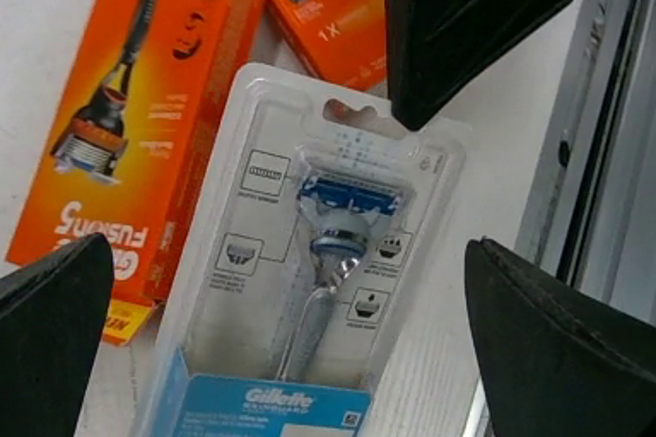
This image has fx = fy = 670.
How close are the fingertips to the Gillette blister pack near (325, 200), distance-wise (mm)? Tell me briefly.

approx 103 mm

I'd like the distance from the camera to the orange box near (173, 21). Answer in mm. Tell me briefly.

Depth: 334 mm.

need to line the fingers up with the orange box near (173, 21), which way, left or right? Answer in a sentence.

That's left.

